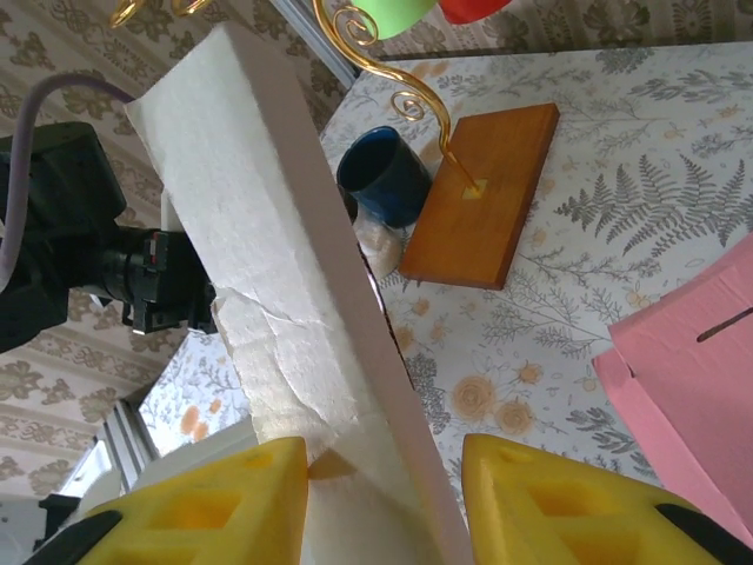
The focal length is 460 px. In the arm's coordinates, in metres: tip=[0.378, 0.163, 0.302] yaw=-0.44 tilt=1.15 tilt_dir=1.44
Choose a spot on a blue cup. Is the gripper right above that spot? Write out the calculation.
Blue cup: pixel (381, 177)
Going straight down, the gripper lands at: (385, 457)
Error right in the image: about -0.127 m
Error up in the image: about 0.343 m
Image right, in the arm's axes = (cos(yaw), sin(yaw)) = (cos(-0.44), sin(-0.44)) = (0.905, -0.426)
Image up, in the arm's axes = (-sin(yaw), cos(yaw)) = (0.426, 0.905)
Move = error right * image right + error up * image up = -0.127 * (0.905, -0.426) + 0.343 * (0.426, 0.905) = (0.031, 0.365) m
Target = tip + move = (0.378, 0.163) + (0.031, 0.365) = (0.409, 0.528) m
Distance to move = sqrt(0.031^2 + 0.365^2) = 0.366 m
Lined up (within 0.02 m)? 0.366 >= 0.02, so no
